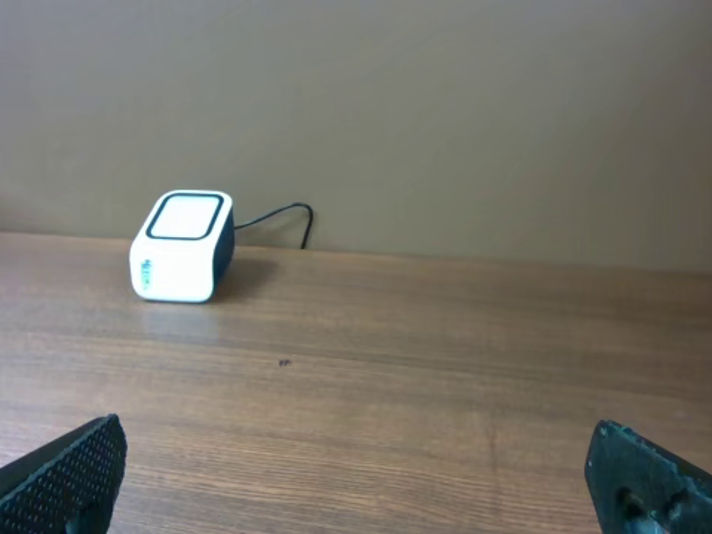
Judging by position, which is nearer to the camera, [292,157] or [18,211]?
[292,157]

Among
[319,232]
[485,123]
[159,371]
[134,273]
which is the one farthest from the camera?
[319,232]

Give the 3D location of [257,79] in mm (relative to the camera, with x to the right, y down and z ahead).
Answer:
(-115, -219, 558)

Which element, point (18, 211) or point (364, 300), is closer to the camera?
point (364, 300)

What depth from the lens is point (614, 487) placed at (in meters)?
0.09

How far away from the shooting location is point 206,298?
510 millimetres

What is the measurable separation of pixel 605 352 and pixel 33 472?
47.1 cm

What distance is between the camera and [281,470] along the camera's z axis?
318 millimetres

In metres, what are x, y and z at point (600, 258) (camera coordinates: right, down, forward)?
(0.311, -0.010, 0.610)

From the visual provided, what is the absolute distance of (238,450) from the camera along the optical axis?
0.33 m

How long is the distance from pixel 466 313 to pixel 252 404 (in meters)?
0.24

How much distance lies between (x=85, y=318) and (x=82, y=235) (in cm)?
24.7

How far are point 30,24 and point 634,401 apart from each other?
74.4 cm

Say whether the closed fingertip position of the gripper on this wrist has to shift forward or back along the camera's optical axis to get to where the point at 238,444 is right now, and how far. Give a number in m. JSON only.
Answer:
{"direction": "forward", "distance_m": 0.242}

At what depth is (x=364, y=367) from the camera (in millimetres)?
420

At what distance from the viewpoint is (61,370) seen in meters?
0.41

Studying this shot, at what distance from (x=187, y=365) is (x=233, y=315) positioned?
0.09 meters

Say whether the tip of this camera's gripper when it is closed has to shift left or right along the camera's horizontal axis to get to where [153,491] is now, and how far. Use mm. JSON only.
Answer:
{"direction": "left", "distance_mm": 127}

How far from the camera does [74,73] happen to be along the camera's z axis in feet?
1.90

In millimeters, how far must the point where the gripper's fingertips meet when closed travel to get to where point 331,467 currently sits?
247

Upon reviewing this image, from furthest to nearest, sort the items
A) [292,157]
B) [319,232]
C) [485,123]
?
[319,232]
[292,157]
[485,123]

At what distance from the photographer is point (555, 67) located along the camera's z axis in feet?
1.70

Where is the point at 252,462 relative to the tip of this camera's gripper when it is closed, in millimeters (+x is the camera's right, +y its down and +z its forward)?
(-69, 97, 229)

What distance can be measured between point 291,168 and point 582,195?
35.5 cm

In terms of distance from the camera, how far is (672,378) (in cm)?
41.1

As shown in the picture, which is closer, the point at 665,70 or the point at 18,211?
the point at 665,70

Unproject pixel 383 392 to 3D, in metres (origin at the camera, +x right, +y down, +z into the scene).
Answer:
(0.022, 0.101, 0.390)
